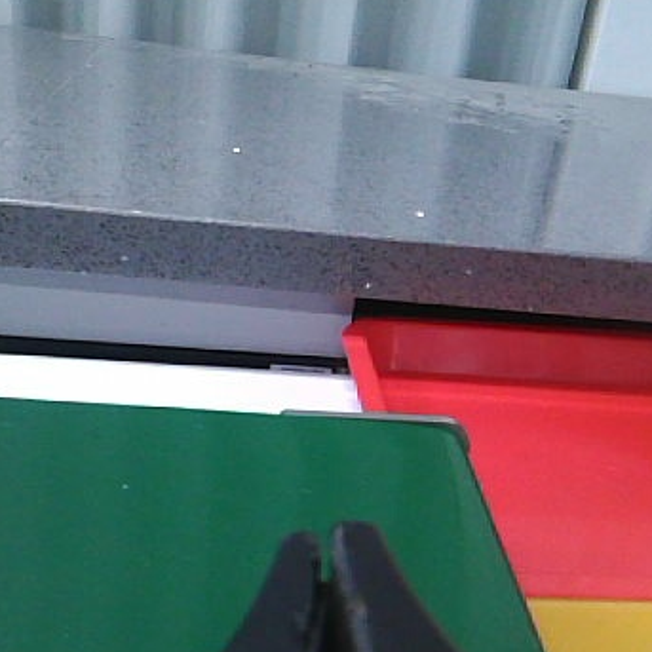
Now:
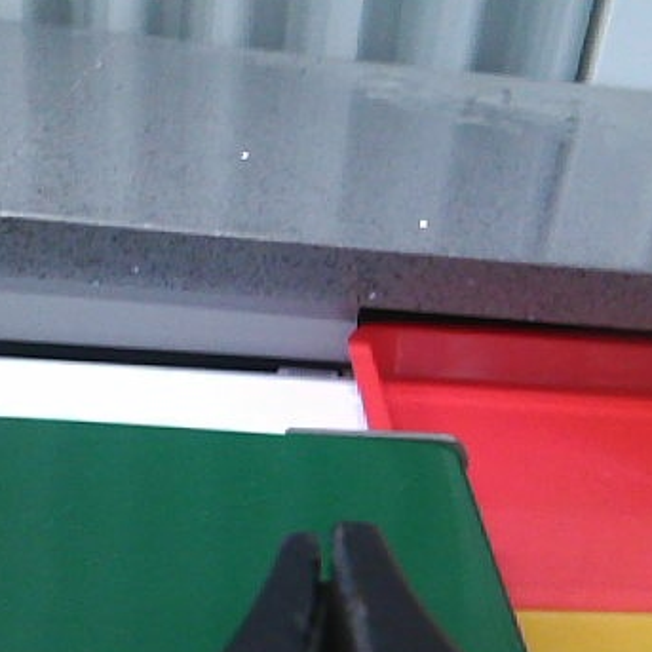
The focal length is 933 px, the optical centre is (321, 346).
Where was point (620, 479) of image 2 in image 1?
[624, 473]
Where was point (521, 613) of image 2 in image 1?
[532, 600]
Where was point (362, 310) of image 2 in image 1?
[357, 302]
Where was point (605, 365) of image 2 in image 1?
[606, 360]
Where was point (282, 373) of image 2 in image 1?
[275, 369]
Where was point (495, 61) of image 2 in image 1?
[487, 69]
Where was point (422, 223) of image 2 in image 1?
[419, 213]
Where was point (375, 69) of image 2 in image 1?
[368, 74]
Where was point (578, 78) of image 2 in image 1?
[571, 85]
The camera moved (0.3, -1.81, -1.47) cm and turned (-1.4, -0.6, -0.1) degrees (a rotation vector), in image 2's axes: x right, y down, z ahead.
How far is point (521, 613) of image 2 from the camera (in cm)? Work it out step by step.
In image 1: (532, 600)
Lens distortion: small
Corrected for the turn = (532, 600) rotated by (1.4, 0.6, 0.1) degrees = (541, 577)
Disparity in y = 577 − 613 = -36 px
Pixels from centre = 577 − 346 = 231 px
Depth = (focal length × move down − pixels from centre × move ahead) ÷ disparity = (933 × (-1.81) − 231 × (-1.47)) ÷ (-36) = (-1688.73 − (-339.57)) ÷ (-36) = -1349.16 ÷ (-36) = 37.5 cm
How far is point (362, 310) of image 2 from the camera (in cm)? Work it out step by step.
In image 1: (357, 302)
Lens distortion: small
Corrected for the turn = (357, 302) rotated by (1.4, 0.6, 0.1) degrees = (367, 279)
Disparity in y = 279 − 310 = -31 px
Pixels from centre = 279 − 346 = -67 px
Depth = (focal length × move down − pixels from centre × move ahead) ÷ disparity = (933 × (-1.81) − (-67) × (-1.47)) ÷ (-31) = (-1688.73 − 98.49) ÷ (-31) = -1787.22 ÷ (-31) = 57.7 cm
